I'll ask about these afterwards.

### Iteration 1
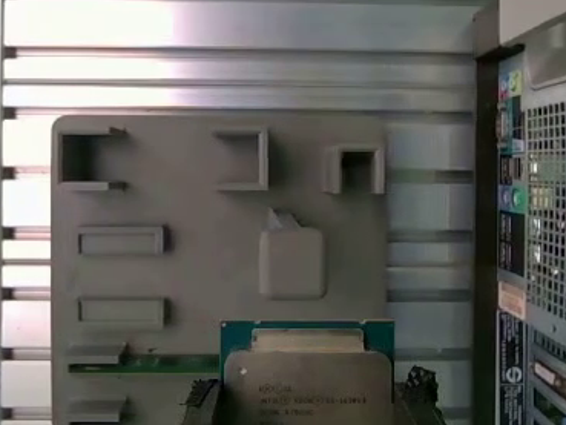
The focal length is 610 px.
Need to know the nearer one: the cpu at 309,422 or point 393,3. cpu at 309,422
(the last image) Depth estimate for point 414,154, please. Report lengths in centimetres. 40.6

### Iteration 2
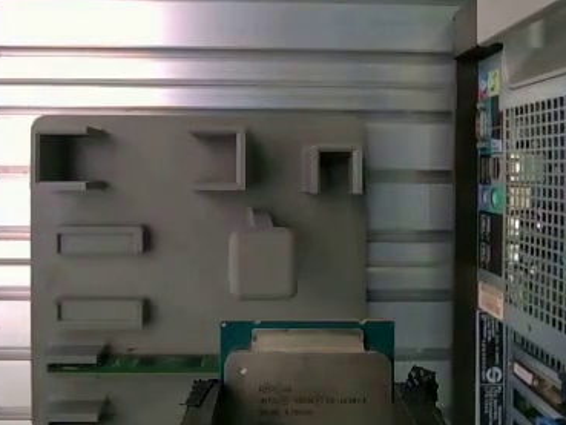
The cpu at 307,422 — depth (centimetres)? 15.7
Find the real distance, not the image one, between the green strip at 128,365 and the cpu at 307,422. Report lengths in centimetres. 25.3
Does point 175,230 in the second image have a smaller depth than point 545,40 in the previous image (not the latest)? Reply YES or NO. NO
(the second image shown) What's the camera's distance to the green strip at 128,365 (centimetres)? 38.4
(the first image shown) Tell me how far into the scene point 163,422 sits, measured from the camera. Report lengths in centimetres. 40.5
